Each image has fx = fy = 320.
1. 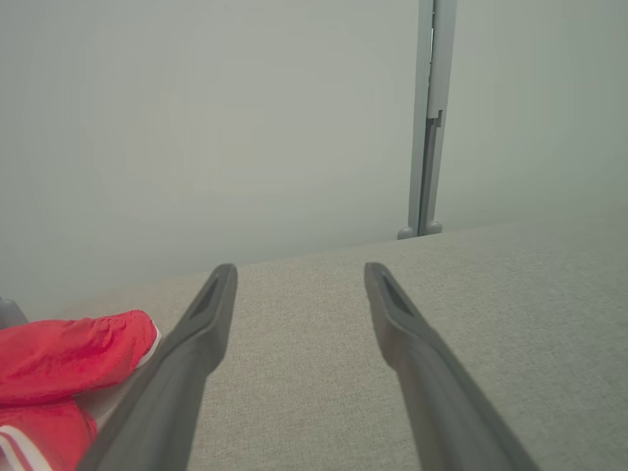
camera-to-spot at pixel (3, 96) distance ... 52.9 cm
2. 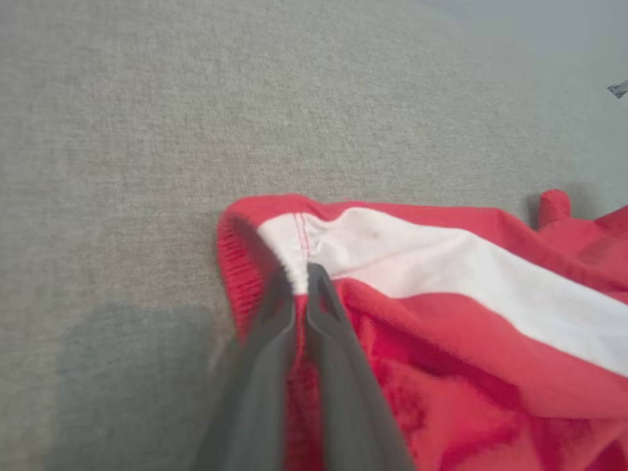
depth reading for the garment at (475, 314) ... 10.9 cm
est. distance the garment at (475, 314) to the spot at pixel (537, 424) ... 4.8 cm
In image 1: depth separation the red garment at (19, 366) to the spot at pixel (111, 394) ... 4.4 cm
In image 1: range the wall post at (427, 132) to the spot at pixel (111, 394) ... 73.1 cm
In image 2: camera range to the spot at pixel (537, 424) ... 11.2 cm
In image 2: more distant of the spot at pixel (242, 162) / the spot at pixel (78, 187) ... the spot at pixel (242, 162)
